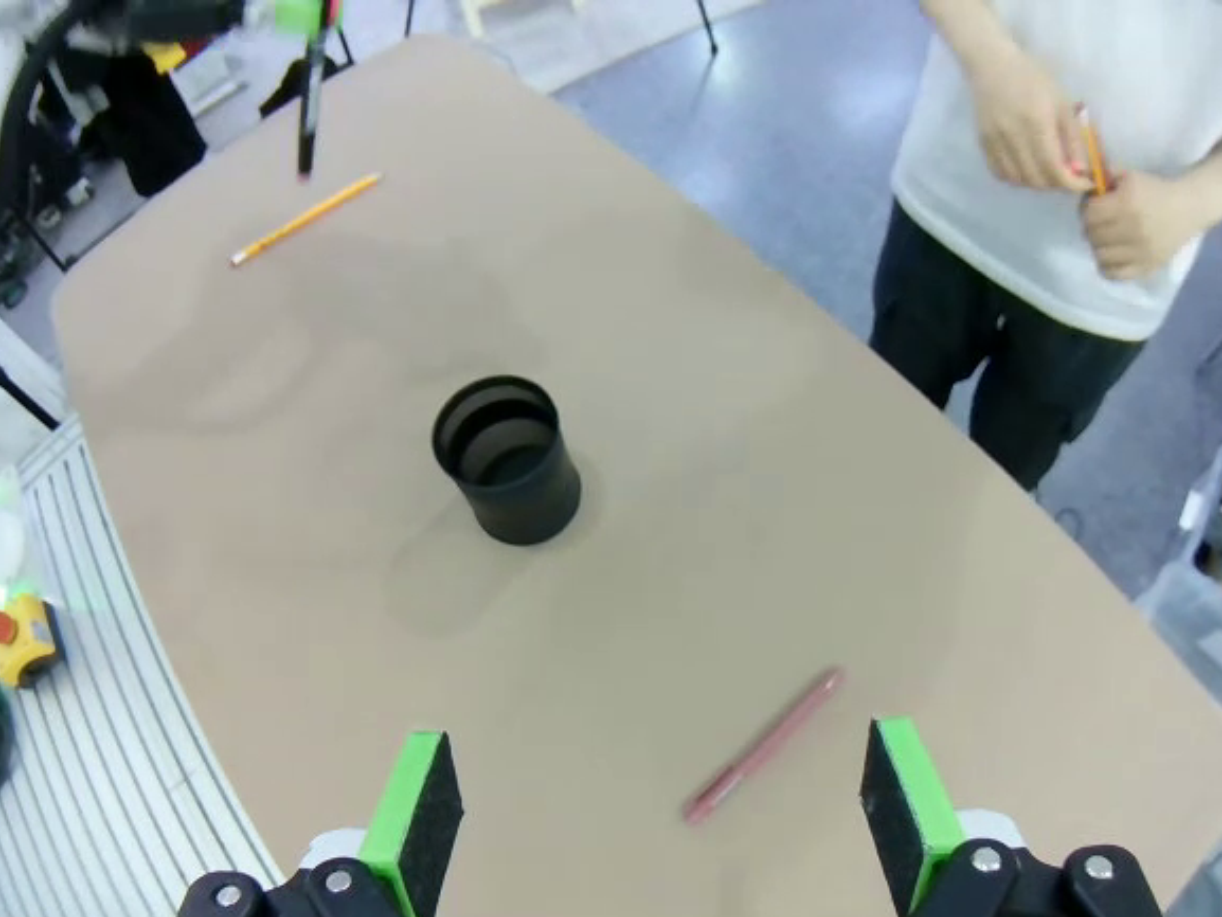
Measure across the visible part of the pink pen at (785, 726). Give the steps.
Real size: about 14.3 cm
Endpoints: (687, 821), (844, 669)
Apparent size = sqrt((844 - 687)^2 + (821 - 669)^2) = 219 px
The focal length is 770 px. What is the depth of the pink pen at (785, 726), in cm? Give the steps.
Distance from the camera = focal length * real size / apparent size = 770 * 14.3 / 219 = 50.3 cm
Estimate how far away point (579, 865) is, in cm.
46.4
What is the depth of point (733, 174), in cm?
192.4
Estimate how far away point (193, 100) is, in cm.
220.3
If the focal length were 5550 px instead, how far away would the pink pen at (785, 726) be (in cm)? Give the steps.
Distance from the camera = focal length * real size / apparent size = 5550 * 14.3 / 219 = 362.4 cm
